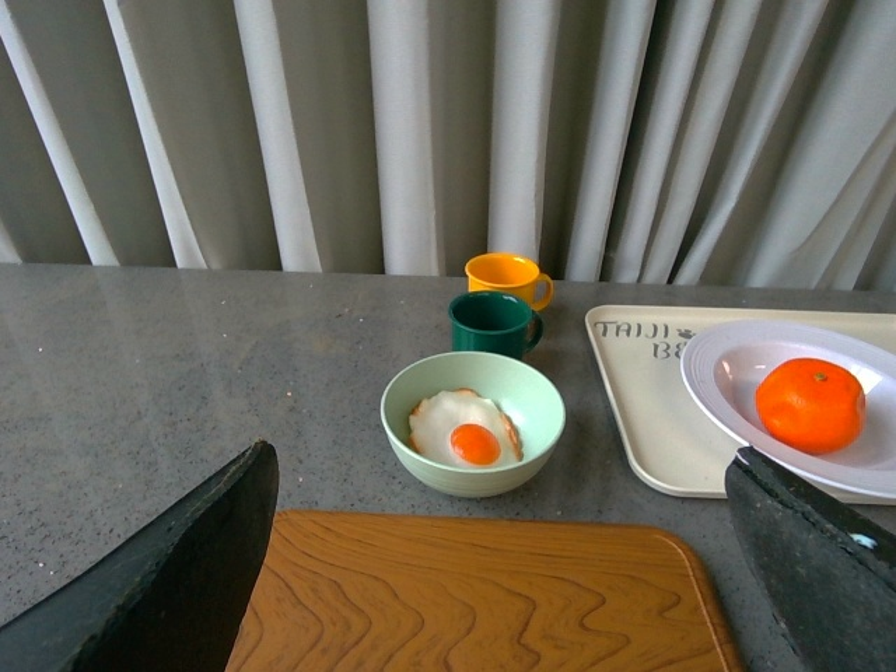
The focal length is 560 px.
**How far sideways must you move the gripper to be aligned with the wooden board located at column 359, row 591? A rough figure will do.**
left: 6 centimeters

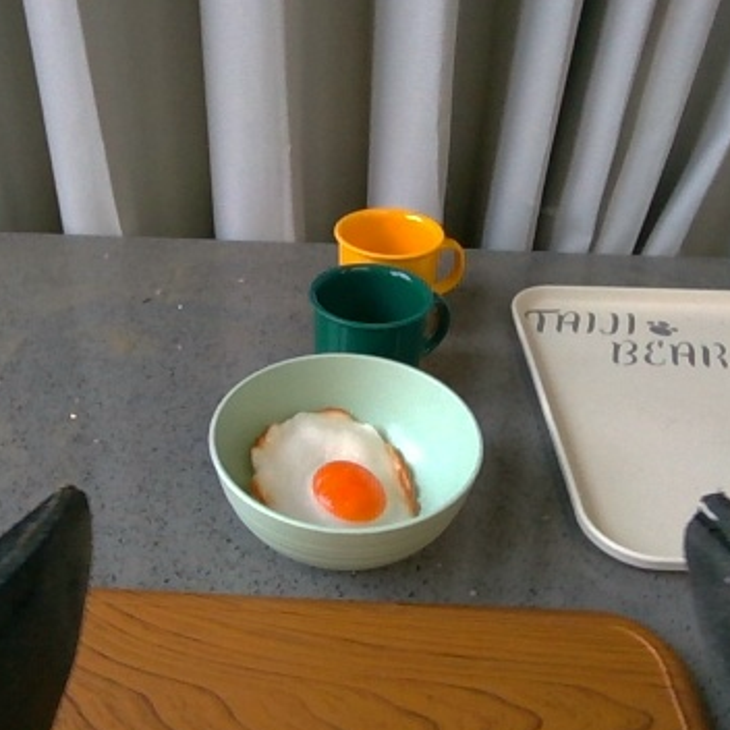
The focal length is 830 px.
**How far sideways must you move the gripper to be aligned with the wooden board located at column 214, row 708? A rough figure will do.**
left: 4 centimeters

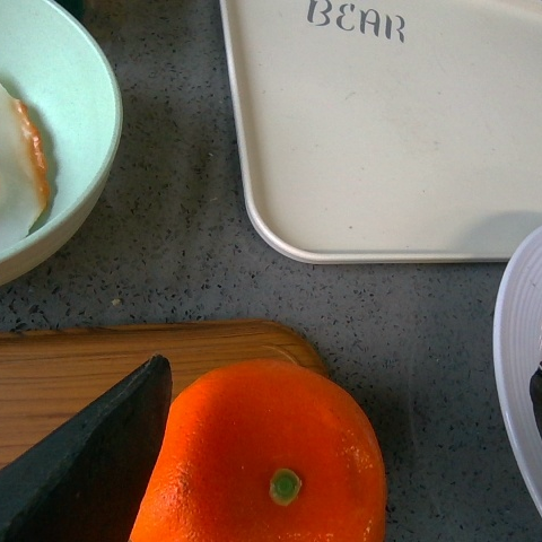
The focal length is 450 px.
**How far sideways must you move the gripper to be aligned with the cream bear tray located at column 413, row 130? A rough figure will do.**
right: 6 centimeters

